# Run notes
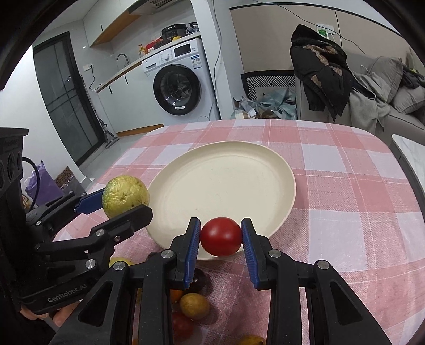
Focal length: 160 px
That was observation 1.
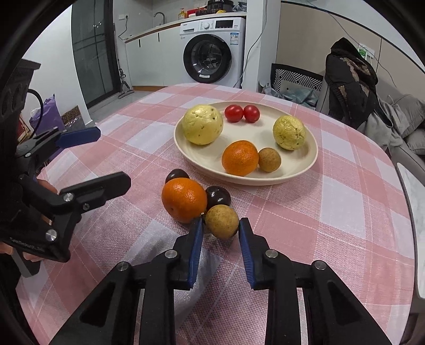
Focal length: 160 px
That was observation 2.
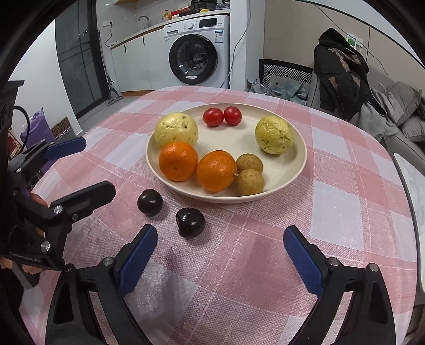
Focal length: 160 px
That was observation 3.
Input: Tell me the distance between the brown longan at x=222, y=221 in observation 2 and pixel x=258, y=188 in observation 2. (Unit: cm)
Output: 7.7 cm
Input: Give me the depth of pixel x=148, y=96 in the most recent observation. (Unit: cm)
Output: 40.4 cm
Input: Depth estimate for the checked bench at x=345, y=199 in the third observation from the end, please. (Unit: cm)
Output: 16.4 cm
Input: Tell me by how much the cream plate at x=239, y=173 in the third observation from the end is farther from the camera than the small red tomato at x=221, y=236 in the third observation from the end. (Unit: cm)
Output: 13.7 cm
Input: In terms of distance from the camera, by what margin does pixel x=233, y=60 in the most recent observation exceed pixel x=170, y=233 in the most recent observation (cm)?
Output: 101.5 cm
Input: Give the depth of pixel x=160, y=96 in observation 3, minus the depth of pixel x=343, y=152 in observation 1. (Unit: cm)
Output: 16.2 cm
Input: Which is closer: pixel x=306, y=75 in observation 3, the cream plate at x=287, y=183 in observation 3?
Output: The cream plate at x=287, y=183 in observation 3
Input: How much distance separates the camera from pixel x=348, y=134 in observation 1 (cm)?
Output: 26.2 cm
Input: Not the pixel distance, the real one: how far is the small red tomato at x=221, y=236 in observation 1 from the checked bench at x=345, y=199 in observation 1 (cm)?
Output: 17.5 cm
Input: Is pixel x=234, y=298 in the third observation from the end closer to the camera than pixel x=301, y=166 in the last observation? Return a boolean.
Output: True
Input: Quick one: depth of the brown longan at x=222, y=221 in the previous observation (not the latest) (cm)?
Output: 11.4 cm
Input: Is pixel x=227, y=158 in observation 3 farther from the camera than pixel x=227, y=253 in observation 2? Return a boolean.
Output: True
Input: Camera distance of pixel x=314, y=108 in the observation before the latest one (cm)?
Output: 134.1 cm
